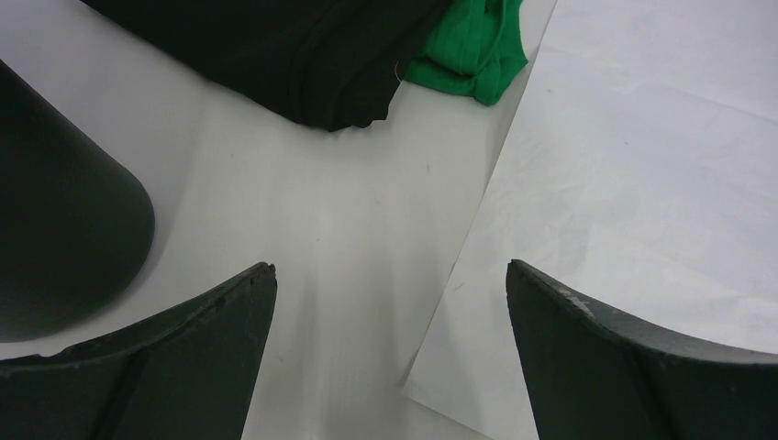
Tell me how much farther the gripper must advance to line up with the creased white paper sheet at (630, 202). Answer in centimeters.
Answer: 7.0 centimeters.
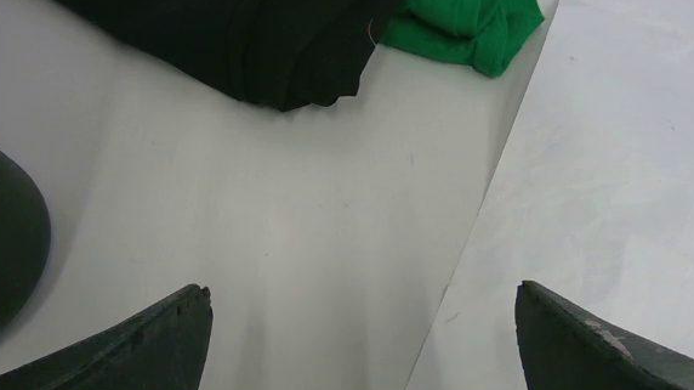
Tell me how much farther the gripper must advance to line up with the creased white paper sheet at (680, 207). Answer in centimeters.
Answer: 6.9 centimeters.
